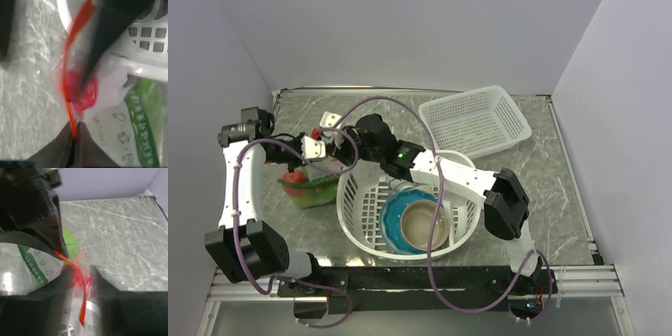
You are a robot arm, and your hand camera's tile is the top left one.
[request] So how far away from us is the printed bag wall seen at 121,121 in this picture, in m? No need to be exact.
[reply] Estimated at 0.17 m.
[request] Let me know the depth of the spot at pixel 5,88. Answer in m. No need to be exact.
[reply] I'd estimate 0.45 m.
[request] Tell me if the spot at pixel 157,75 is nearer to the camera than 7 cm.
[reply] No.
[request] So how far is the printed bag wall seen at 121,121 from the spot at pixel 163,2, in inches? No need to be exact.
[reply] ~9 in
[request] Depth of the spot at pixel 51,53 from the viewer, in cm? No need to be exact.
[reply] It's roughly 41 cm from the lens.
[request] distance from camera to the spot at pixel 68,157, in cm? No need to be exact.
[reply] 8 cm or so.
